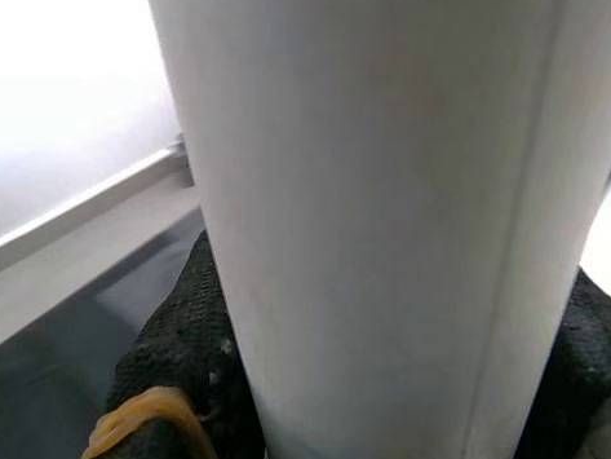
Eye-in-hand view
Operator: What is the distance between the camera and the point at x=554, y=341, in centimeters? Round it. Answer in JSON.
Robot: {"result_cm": 6}
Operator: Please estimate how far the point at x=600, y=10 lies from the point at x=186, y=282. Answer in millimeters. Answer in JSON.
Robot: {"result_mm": 55}
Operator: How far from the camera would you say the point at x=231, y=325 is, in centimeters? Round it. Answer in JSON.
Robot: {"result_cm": 6}
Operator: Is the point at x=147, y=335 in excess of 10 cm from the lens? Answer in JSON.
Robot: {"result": false}
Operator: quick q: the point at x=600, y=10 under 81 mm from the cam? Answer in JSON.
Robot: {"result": true}
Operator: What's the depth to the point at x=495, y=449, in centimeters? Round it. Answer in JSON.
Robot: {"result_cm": 6}
